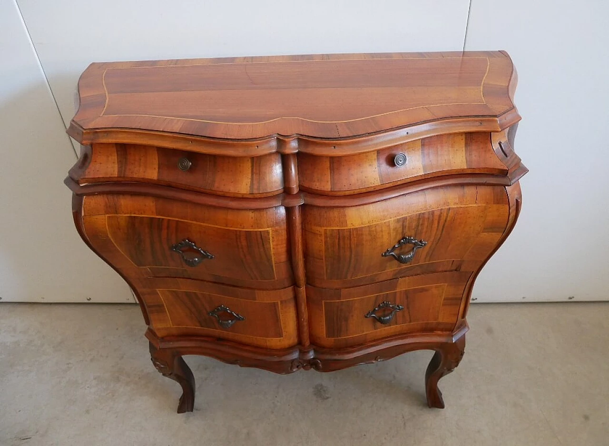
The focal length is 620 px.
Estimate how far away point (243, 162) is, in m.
1.210
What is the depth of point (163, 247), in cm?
132.1
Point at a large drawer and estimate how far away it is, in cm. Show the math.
Position in the image: (191, 239)
Endpoints: (83, 221), (287, 256)
Size in the image = √((287 − 83)² + (256 − 221)²) = 207 px
Actual size ≈ 43.3 cm
Distance = focal length × actual size / size in the image = 620 × 43.3 / 207 = 129.7 cm
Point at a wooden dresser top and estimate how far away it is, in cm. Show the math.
Position in the image: (299, 94)
Endpoints: (80, 100), (513, 91)
Size in the image = √((513 − 80)² + (100 − 91)²) = 433 px
Actual size ≈ 92.0 cm
Distance = focal length × actual size / size in the image = 620 × 92.0 / 433 = 131.7 cm
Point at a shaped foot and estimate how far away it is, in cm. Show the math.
Position in the image: (442, 369)
Endpoints: (427, 404), (464, 334)
Size in the image = √((464 − 427)² + (404 − 334)²) = 79 px
Actual size ≈ 21.0 cm
Distance = focal length × actual size / size in the image = 620 × 21.0 / 79 = 164.8 cm
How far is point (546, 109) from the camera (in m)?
1.696
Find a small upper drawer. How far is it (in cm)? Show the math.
Position in the image: (181, 169)
Endpoints: (72, 169), (282, 178)
Size in the image = √((282 − 72)² + (178 − 169)²) = 210 px
Actual size ≈ 41.8 cm
Distance = focal length × actual size / size in the image = 620 × 41.8 / 210 = 123.4 cm
